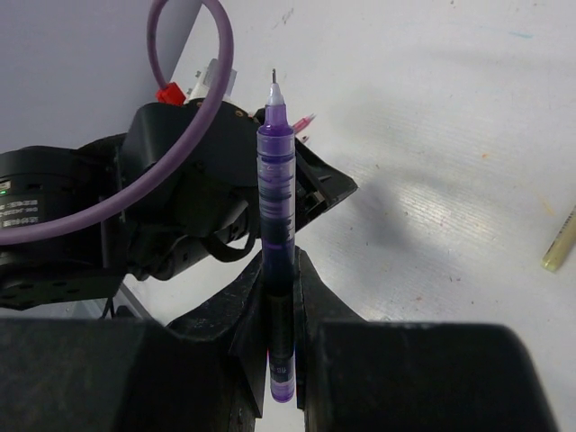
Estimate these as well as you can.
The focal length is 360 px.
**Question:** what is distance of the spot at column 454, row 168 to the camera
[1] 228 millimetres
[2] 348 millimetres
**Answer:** 2

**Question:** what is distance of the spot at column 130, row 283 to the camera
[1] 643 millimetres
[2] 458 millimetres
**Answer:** 1

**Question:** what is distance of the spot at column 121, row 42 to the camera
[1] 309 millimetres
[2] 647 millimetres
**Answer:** 2

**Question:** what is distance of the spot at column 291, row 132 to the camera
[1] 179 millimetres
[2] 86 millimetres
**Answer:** 2

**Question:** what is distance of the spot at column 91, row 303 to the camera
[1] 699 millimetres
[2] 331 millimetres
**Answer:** 1

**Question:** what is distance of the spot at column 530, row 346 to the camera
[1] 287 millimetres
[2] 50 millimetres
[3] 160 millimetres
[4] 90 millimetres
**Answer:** 1

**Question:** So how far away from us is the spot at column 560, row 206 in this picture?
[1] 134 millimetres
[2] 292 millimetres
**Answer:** 2

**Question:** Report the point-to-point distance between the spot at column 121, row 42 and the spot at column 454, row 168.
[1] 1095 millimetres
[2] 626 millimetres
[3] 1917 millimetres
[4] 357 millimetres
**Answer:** 2

